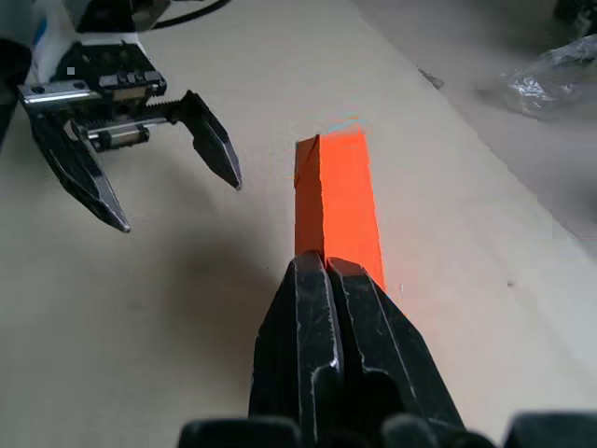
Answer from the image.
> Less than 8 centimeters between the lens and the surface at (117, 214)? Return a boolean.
false
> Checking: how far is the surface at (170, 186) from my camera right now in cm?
It's 26.4 centimeters away.
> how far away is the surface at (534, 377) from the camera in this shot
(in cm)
18.9 centimeters, roughly.
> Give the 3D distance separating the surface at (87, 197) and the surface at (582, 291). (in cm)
28.6 centimeters
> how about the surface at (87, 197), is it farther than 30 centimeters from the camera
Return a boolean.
false
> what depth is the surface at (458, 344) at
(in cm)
It's 19.8 centimeters away.
